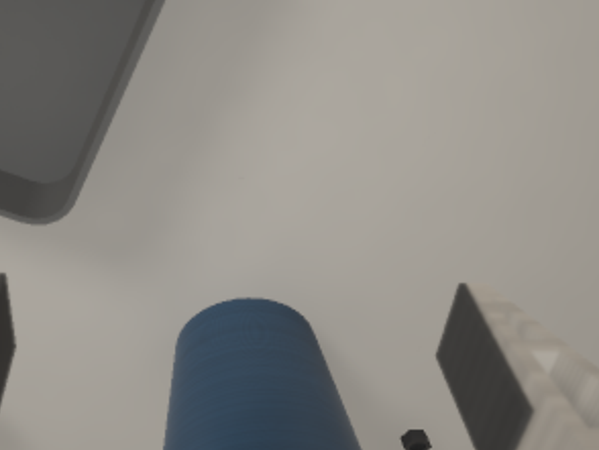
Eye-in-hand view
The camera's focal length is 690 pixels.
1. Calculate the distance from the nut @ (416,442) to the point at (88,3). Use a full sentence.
A string stretched from the nut @ (416,442) to the point at (88,3) would measure 0.212 m.
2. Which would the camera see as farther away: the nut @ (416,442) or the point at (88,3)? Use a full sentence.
In this photo, of the nut @ (416,442) and the point at (88,3), the more distant one is the nut @ (416,442).
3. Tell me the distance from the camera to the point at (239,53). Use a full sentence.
Relative to the camera, the point at (239,53) sits at a depth of 0.186 m.
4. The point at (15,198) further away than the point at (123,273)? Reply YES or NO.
NO
